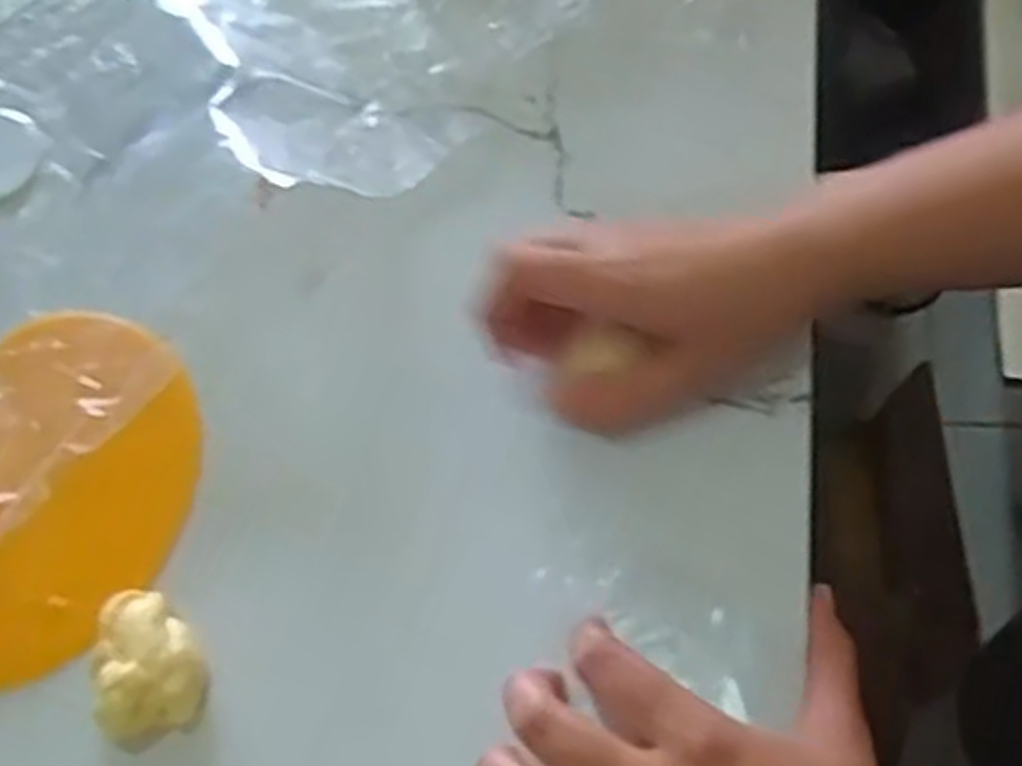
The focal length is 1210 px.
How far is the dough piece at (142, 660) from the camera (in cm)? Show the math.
Edge pixels: (143, 590), (143, 748)
Actual size: about 5.5 cm
Size in the image = 748 - 590 = 158 px
Depth = focal length * actual size / size in the image = 1210 * 5.5 / 158 = 42.1 cm
